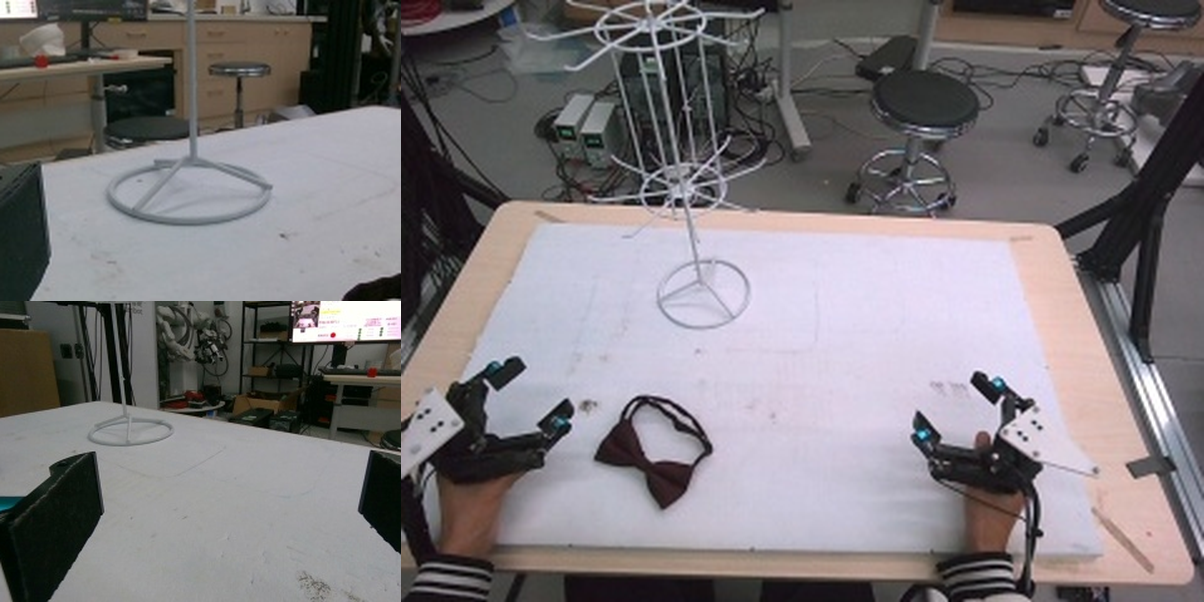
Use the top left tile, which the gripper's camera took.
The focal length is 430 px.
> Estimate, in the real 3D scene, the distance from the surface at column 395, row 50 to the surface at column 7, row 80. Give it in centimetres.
About 302.8 centimetres.
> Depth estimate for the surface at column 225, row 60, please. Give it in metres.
About 3.088 metres.
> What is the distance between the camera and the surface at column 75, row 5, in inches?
About 72.4 inches.
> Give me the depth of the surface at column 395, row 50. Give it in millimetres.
About 3397 millimetres.
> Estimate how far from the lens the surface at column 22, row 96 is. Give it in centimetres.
About 261.8 centimetres.
